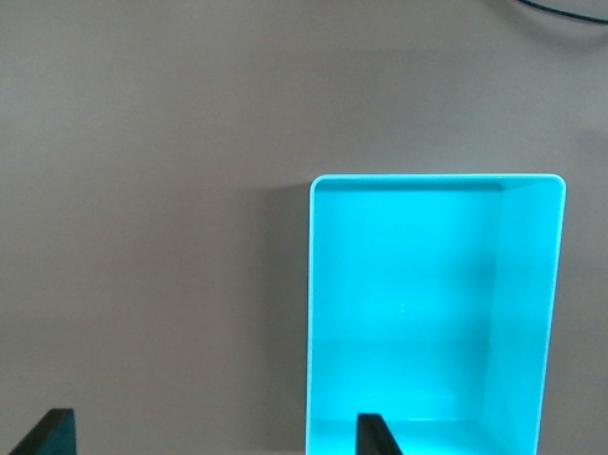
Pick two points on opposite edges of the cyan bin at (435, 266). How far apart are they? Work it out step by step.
Actual size ≈ 25.5 cm
Opposite edges: (309, 324), (549, 328)
Apparent size = √((549 - 309)² + (328 - 324)²) = 240 px
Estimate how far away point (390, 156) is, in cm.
54.5
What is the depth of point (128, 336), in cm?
59.1
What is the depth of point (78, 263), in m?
0.58
